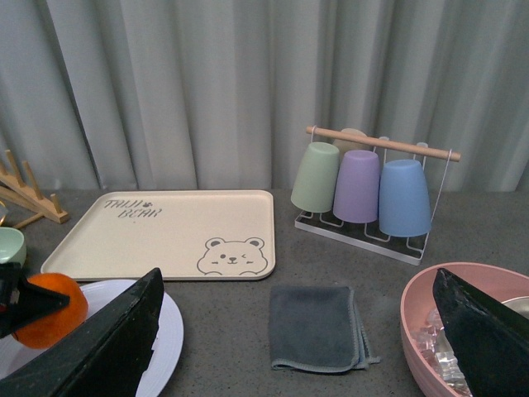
> From the camera's view, compared with the pink bowl at x=504, y=284, is the grey cloth at x=316, y=334 right or left?
left
> Horizontally in the photo, is the path from the pink bowl at x=504, y=284 to the orange at x=41, y=334 to the right or to the left?
left
> what vertical direction in the picture gets the gripper closer to the grey cloth at x=316, y=334, down or up?
down
